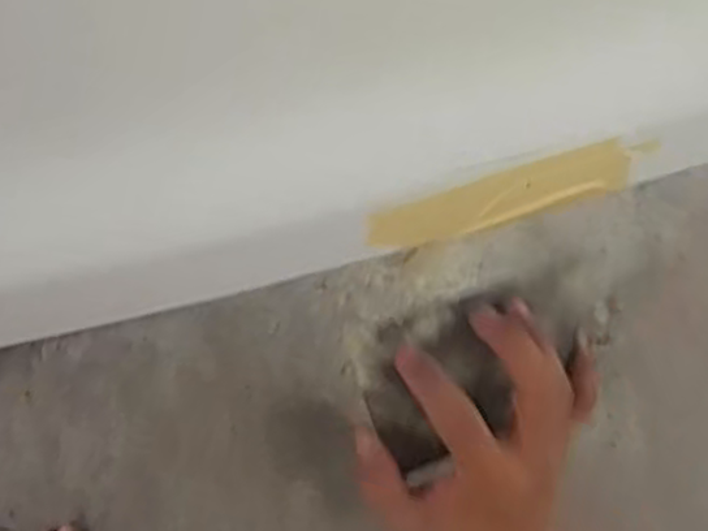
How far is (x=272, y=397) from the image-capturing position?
155.4cm

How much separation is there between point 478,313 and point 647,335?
127.4 cm

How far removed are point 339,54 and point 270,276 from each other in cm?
9.8

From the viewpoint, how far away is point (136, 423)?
1513 mm

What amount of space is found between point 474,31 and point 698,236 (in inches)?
55.57

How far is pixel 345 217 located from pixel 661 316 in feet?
4.597

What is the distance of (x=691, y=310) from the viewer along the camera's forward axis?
168.3 cm

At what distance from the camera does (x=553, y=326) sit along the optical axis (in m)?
0.534

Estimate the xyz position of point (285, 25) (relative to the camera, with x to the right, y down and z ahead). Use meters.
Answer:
(-0.029, -0.099, 0.368)

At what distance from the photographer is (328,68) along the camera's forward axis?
37.7 centimetres

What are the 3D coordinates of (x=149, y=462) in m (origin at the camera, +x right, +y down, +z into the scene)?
(-0.345, 0.321, 1.509)

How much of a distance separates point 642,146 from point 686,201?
1.350 m

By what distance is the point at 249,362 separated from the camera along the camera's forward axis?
1545 mm

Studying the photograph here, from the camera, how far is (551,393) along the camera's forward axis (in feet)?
1.610

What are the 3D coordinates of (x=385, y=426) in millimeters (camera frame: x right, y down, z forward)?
(13, 83, 502)

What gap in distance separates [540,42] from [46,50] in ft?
0.676

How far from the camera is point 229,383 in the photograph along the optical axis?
1.538 meters

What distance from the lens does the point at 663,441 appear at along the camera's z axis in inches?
65.15
